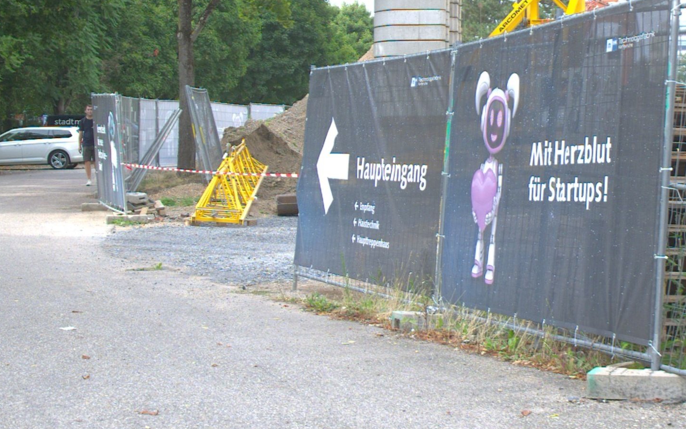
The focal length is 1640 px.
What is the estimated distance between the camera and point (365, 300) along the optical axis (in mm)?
14058

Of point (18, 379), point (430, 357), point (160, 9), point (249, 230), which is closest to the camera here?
point (18, 379)

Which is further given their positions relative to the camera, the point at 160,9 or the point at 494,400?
the point at 160,9

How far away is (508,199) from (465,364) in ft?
3.67

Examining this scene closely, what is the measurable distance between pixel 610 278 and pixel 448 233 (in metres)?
2.82

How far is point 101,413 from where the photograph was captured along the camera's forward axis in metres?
8.39

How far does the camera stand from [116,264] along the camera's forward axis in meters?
18.2

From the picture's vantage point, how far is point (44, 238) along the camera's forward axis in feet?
71.7

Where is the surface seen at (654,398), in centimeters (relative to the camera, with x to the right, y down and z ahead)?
(150, 88, 786)

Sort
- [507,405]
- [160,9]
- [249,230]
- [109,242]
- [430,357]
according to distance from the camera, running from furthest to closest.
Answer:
[160,9] → [249,230] → [109,242] → [430,357] → [507,405]

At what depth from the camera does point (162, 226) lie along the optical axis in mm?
24261

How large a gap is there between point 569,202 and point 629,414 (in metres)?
1.75

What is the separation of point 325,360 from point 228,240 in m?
11.3

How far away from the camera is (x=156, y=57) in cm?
7840

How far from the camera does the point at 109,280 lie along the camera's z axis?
54.0 feet

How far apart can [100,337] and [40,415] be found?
3.38 m

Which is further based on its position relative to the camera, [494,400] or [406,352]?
[406,352]

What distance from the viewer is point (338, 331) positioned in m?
11.9

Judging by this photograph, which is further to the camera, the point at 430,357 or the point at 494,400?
the point at 430,357

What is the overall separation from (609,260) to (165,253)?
39.0 feet

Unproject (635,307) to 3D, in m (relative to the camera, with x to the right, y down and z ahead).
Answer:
(1.51, 0.48, 8.40)

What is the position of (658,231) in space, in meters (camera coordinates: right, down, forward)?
(1.58, 0.08, 8.21)

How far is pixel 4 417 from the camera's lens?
27.4 ft
